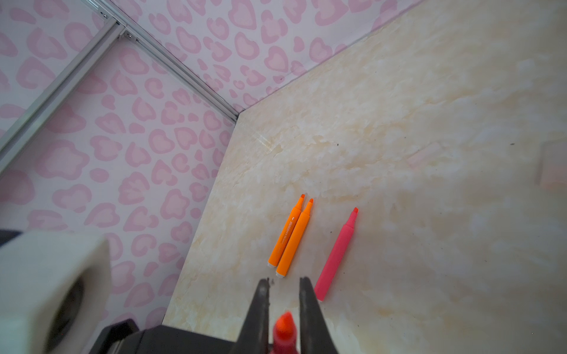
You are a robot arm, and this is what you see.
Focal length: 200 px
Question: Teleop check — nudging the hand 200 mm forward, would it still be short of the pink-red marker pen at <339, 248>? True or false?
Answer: False.

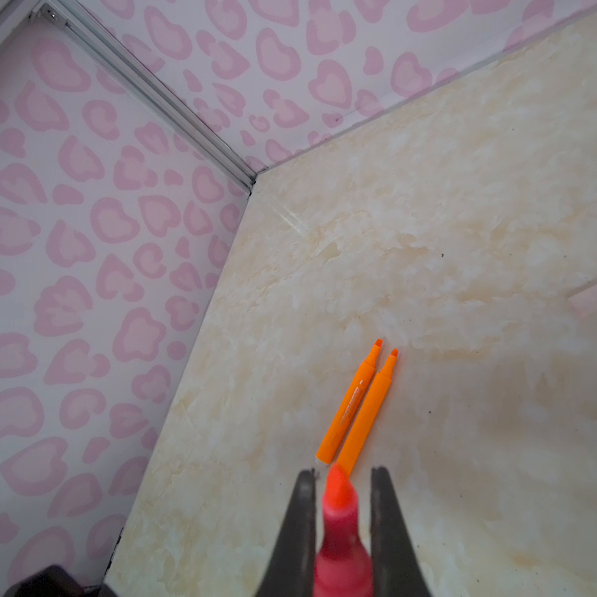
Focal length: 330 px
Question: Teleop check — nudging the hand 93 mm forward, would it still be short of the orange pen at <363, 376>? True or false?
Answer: True.

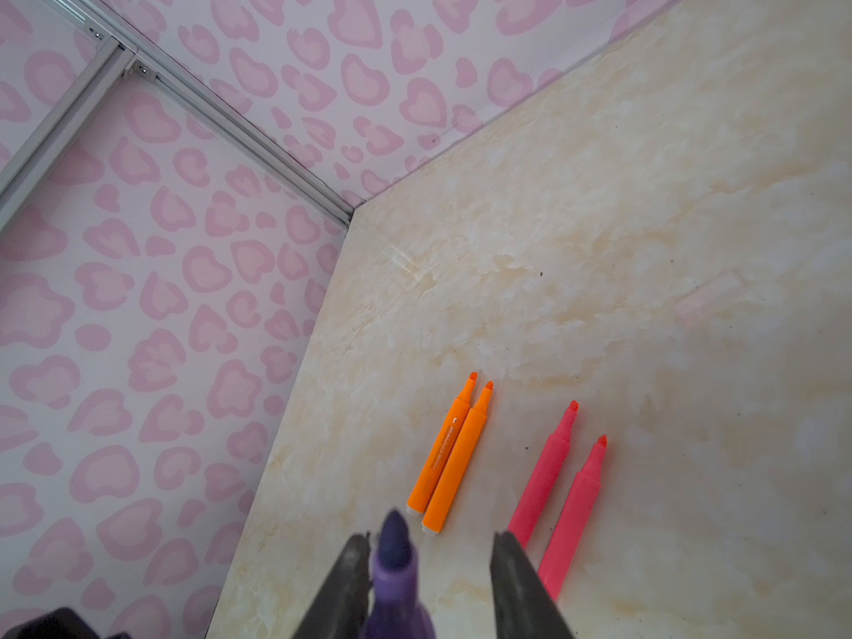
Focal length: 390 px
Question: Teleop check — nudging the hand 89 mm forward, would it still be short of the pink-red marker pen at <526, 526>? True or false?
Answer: True.

